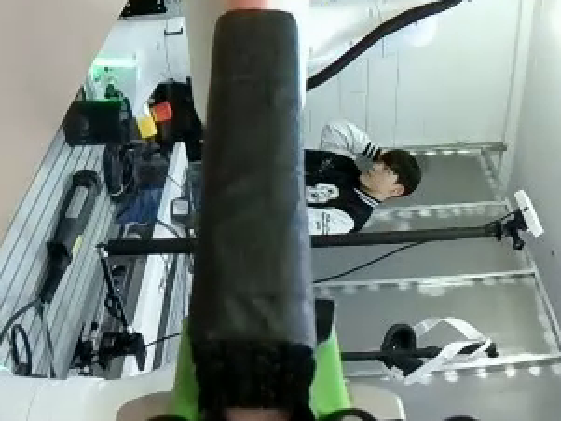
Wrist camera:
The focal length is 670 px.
Need to know how much deeper the surface at (459, 285) is than the surface at (202, 412). Answer in a sentence.
Answer: Along the optical axis, the surface at (459, 285) is offset behind the surface at (202, 412) by 357 cm.
Check which of the surface at (371, 302) and the surface at (142, 203) is farther from the camera. Answer in a sentence.
Answer: Measured from the camera, the farther of the surface at (371, 302) and the surface at (142, 203) is the surface at (371, 302).
Tell me how far into the scene the surface at (373, 336) sits, measured from the camera. Tell me briefly.
Answer: The scene depth at the surface at (373, 336) is 341 cm.
